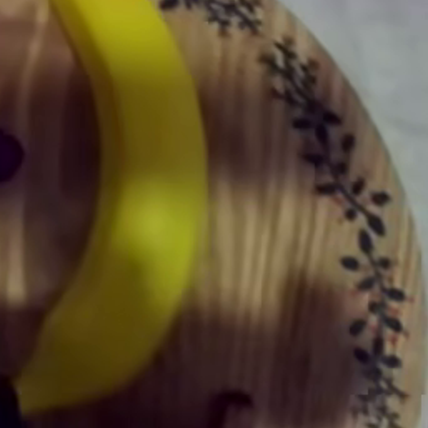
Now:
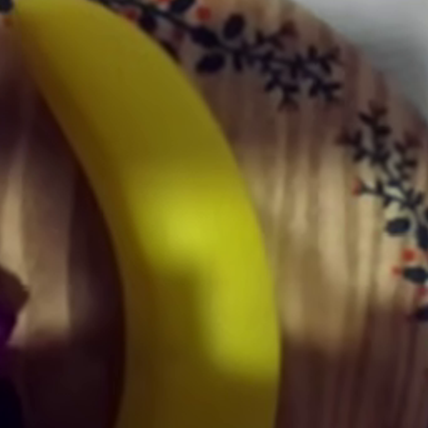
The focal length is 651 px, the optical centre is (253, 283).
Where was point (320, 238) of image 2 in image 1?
[242, 126]
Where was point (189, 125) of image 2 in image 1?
[151, 27]
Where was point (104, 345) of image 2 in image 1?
[82, 192]
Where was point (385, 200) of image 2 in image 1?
[292, 103]
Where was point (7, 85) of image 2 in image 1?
[28, 9]
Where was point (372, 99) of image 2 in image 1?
[284, 31]
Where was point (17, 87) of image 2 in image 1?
[35, 11]
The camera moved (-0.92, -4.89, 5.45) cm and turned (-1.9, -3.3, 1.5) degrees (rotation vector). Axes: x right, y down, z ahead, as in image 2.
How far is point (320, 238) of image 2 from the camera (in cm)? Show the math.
In image 1: (242, 126)
Lens distortion: small
Corrected for the turn = (242, 126) rotated by (1.9, 3.3, -1.5) degrees = (275, 103)
Parallax in y = 103 − 238 = -135 px
Pixels from centre = 103 − 283 = -180 px
Depth = (focal length × move down − pixels from centre × move ahead) ÷ parallax = (651 × (-4.89) − (-180) × 5.45) ÷ (-135) = (-3183.39 − (-981)) ÷ (-135) = -2202.39 ÷ (-135) = 16.3 cm
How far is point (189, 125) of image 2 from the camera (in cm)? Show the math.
In image 1: (151, 27)
Lens distortion: too large to triangulate
Depth ≈ 11.7 cm
